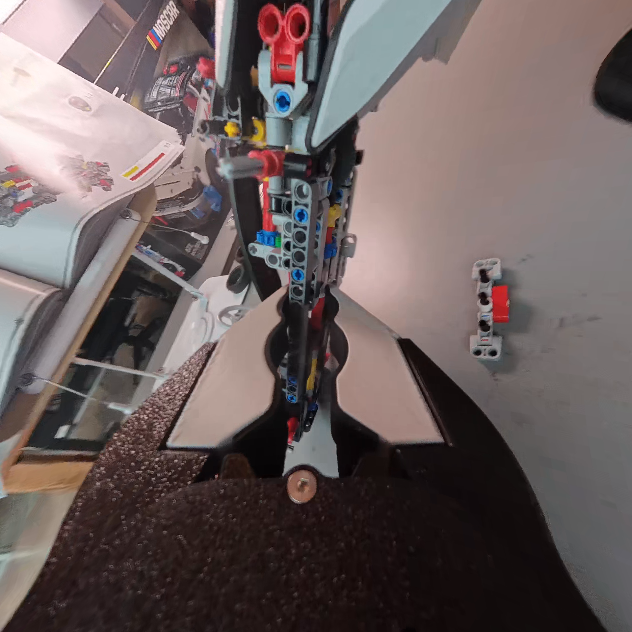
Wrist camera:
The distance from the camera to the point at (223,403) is 73 mm.
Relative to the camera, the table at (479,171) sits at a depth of 227 mm.
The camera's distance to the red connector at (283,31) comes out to 71 mm.
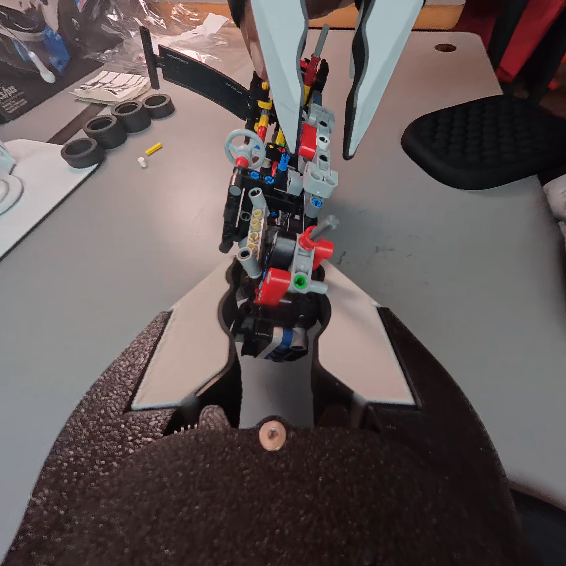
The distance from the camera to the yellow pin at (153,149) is 304 mm.
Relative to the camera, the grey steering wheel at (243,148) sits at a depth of 131 mm.
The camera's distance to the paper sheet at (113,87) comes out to 379 mm.
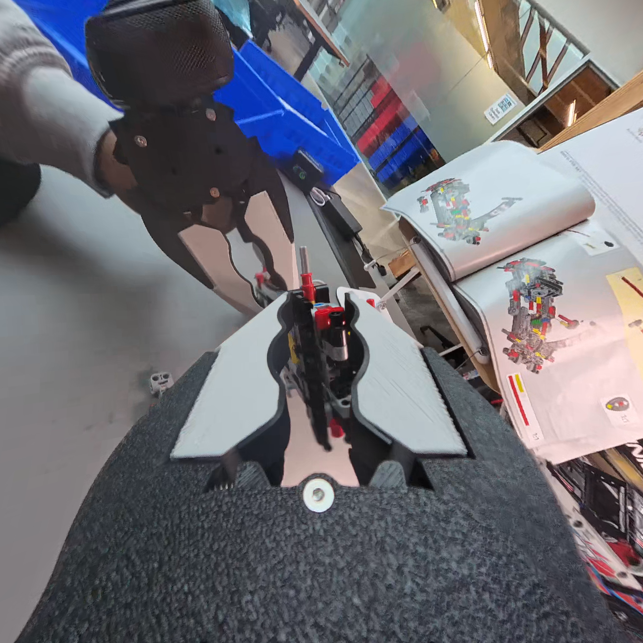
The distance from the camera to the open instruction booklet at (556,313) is 323 mm.
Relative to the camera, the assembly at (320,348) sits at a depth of 141 mm.
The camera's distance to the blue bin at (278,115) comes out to 478 mm.
